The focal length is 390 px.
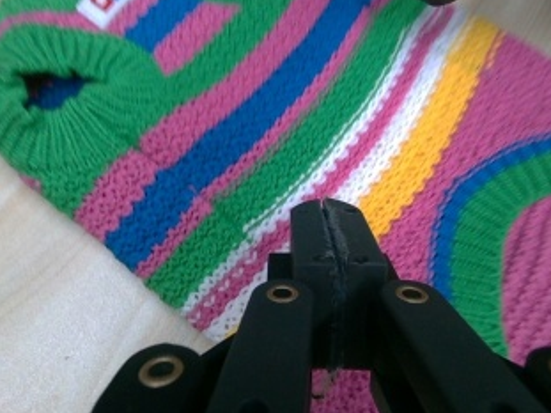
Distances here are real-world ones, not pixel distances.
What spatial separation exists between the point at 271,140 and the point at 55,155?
0.245 feet

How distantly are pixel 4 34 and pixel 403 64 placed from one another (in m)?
0.15

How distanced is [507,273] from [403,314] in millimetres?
65

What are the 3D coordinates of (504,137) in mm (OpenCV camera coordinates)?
(86, -26, 140)

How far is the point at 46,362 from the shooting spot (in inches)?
4.63

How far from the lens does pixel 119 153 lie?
0.14 metres

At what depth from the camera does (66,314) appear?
12.2 cm

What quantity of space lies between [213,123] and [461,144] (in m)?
0.09

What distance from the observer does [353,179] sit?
0.13 metres

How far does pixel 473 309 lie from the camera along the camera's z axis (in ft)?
0.34

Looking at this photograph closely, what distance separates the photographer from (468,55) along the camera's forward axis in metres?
0.15

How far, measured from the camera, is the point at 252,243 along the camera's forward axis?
11.0 centimetres

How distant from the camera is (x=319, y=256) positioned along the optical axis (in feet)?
0.26

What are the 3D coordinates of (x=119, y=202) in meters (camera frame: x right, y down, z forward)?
(-0.052, -0.001, 0.129)

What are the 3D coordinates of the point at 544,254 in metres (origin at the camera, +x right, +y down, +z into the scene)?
(0.088, 0.016, 0.122)

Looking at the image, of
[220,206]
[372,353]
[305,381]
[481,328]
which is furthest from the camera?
[220,206]

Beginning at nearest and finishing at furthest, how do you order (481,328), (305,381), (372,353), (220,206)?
(305,381)
(372,353)
(481,328)
(220,206)

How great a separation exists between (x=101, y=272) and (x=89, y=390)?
35 mm

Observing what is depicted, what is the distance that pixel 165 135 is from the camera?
0.14 m

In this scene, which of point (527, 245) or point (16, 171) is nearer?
point (527, 245)

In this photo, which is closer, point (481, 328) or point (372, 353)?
point (372, 353)

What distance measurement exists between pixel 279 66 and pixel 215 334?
101 mm

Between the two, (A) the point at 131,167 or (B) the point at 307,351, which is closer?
(B) the point at 307,351
